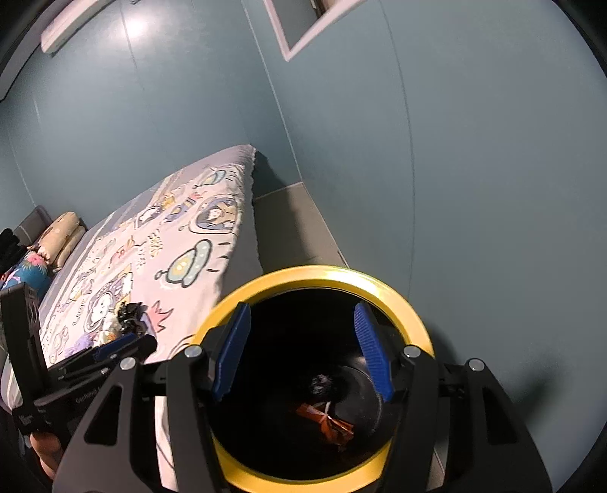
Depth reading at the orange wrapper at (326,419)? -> about 320 mm
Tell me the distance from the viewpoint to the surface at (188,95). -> about 1218 mm
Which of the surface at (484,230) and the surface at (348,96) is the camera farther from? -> the surface at (348,96)
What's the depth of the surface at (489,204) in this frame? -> about 149 mm
